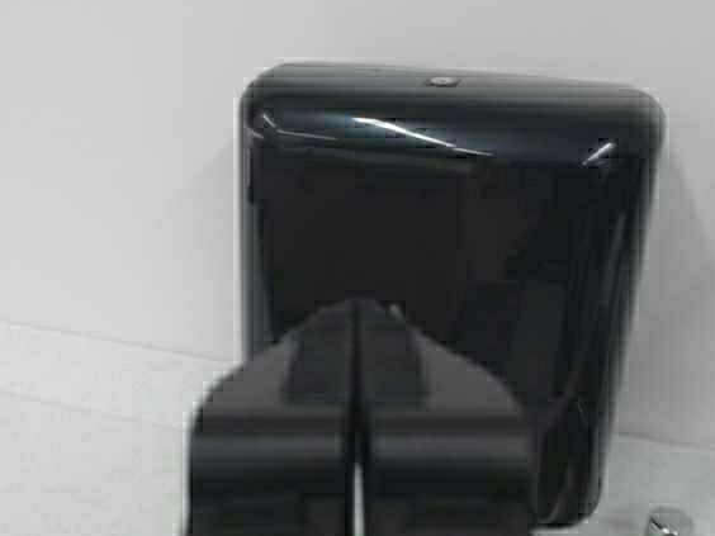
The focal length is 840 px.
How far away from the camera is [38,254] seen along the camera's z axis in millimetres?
910

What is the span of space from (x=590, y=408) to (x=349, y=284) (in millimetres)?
200

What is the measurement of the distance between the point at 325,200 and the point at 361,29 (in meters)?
0.201

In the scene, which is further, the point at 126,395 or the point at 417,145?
the point at 126,395

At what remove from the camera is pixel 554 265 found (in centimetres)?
57.2

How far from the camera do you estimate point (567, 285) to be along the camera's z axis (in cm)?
57.6

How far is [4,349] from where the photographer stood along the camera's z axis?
96.7 cm

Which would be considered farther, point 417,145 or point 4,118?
point 4,118

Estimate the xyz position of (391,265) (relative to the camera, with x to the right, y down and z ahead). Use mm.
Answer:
(24, -2, 601)

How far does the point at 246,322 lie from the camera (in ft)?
2.198

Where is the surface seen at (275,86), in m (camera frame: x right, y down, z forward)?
(-0.059, -0.131, 0.612)

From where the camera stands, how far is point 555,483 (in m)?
0.635

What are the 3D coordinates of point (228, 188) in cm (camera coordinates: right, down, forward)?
(-12.4, -7.7, 81.3)

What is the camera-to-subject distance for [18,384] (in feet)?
3.205

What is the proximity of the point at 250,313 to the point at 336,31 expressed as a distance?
26.0 centimetres

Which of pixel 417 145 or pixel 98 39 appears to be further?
pixel 98 39

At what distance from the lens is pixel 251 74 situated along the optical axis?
0.768 metres

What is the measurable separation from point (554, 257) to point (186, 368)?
18.47 inches

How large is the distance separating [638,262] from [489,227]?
11.3cm

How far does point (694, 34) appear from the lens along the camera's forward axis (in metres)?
0.654

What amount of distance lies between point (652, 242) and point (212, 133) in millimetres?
411
